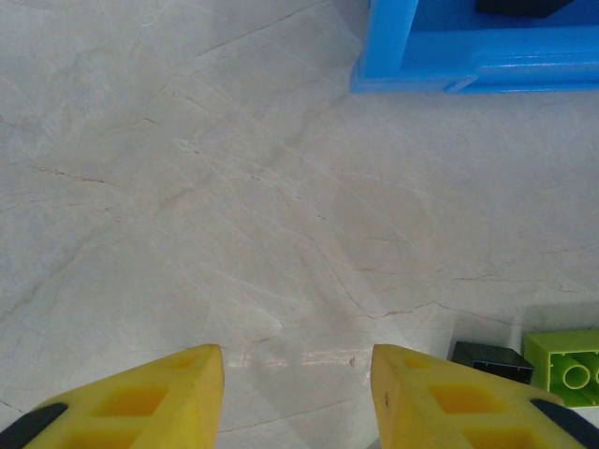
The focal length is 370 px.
<question>closest to cam between the point at (427, 370) and the point at (549, 144)? Return JSON.</question>
<answer>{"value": "point at (427, 370)"}</answer>
<question>Depth of the point at (473, 193) from the viewer in cm? Return JSON.</question>
<answer>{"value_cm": 18.7}</answer>
<question>is the camera less than 40 cm away from the point at (351, 352)
Return JSON.</question>
<answer>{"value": true}</answer>
<question>farther from camera: the point at (493, 394) or the point at (274, 208)? Return JSON.</question>
<answer>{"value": "point at (274, 208)"}</answer>
<question>depth from camera for the point at (354, 305)
[cm] Return JSON.</question>
<answer>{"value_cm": 19.7}</answer>
